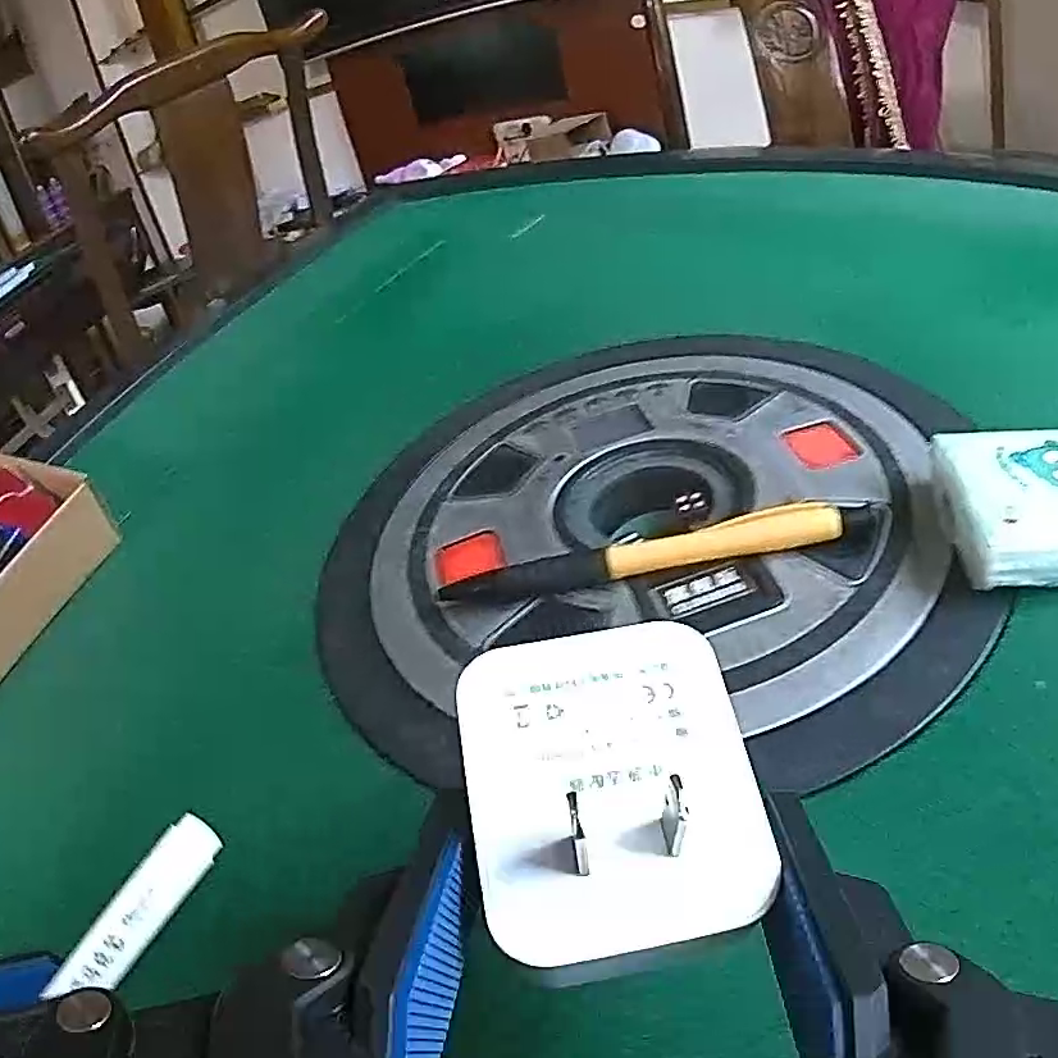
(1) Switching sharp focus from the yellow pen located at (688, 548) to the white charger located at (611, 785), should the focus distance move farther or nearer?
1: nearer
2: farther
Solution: 1: nearer
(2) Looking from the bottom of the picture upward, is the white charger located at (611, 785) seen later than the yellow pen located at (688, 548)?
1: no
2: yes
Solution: 1: no
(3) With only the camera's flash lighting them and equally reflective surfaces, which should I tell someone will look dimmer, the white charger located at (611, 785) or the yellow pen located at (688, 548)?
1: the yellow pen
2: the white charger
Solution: 1: the yellow pen
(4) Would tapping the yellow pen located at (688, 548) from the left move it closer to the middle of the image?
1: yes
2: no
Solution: 2: no
